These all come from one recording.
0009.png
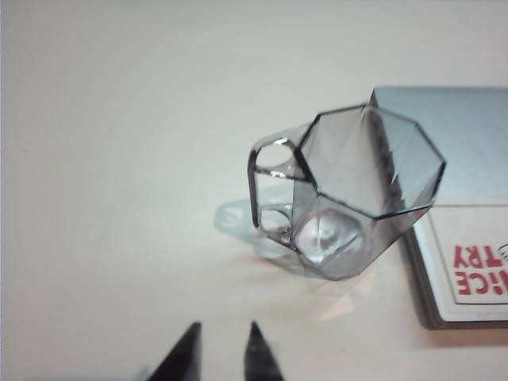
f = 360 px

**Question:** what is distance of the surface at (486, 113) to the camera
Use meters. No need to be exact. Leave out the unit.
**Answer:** 0.34

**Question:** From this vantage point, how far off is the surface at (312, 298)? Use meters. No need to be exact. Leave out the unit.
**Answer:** 0.26

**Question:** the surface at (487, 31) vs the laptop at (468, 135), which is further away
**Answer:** surface at (487, 31)

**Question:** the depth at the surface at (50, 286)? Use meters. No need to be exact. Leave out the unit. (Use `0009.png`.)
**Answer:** 0.26

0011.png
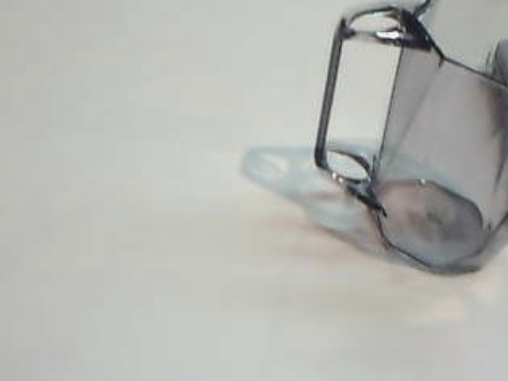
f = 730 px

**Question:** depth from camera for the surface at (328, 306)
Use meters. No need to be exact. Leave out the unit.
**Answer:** 0.30

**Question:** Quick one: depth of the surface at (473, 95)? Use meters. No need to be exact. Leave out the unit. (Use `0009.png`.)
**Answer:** 0.36

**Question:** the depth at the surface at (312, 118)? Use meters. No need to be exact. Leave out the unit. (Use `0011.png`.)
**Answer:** 0.39

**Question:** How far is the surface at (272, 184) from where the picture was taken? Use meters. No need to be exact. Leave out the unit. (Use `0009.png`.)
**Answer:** 0.31

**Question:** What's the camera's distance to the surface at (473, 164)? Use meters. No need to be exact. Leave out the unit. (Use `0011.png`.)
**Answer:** 0.28

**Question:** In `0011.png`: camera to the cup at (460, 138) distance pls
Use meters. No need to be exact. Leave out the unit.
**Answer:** 0.27

